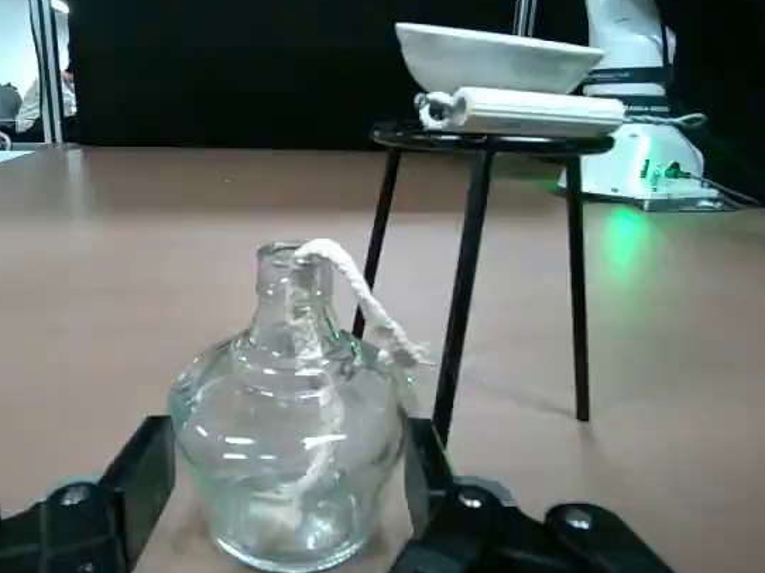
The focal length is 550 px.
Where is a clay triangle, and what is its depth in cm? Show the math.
Pixel: (535, 112)
Edges: (421, 107), (622, 120)
Size in the image = √((622 − 421)² + (120 − 107)²) = 201 px
Actual size ≈ 5.8 cm
Distance = focal length × actual size ÷ size in the image = 550 × 5.8 ÷ 201 = 15.9 cm
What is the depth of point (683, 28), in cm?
72.9
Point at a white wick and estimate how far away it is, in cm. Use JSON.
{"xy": [363, 292], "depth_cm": 16.5}
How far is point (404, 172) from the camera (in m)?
1.00
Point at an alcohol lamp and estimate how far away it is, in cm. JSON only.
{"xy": [292, 441], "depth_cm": 14.3}
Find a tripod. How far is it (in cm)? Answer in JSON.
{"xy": [467, 280], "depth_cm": 17.7}
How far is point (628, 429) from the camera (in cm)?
24.1
